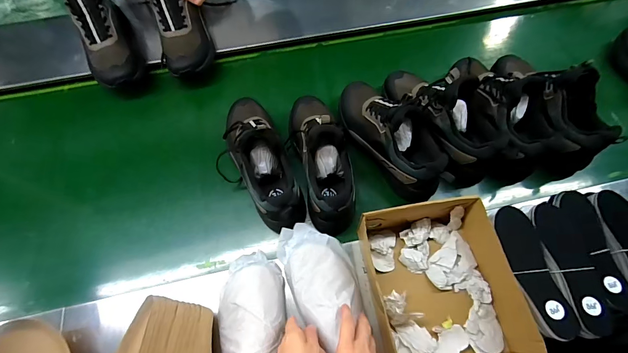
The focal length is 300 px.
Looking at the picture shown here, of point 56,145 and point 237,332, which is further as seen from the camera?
point 56,145

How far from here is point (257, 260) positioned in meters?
0.55

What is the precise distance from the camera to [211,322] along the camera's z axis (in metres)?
0.48

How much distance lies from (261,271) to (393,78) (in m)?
0.52

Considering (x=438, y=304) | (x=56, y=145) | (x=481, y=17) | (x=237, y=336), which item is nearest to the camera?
(x=237, y=336)

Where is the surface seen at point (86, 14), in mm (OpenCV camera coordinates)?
(-504, -359, 690)

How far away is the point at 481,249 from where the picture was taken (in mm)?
546

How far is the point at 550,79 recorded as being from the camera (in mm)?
667

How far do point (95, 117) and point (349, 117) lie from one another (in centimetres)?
63.7

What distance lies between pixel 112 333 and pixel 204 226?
237 mm

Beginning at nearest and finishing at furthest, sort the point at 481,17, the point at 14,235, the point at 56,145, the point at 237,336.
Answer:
1. the point at 237,336
2. the point at 14,235
3. the point at 56,145
4. the point at 481,17

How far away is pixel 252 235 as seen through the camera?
0.64 metres

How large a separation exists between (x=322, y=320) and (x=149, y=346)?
24.2 cm

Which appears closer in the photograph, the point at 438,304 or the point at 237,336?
the point at 237,336

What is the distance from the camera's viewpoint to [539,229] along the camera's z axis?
1.679ft

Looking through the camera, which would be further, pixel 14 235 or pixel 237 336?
pixel 14 235

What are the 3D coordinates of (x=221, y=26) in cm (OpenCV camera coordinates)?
(-26.9, -43.5, 89.6)

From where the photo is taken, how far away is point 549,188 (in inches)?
36.47

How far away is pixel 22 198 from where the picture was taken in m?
0.70

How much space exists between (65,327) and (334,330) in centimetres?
48.4

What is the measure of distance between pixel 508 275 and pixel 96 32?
3.172 feet

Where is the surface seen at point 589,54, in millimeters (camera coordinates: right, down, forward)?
(787, -349, 866)

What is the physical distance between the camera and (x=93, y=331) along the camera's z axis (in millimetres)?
546
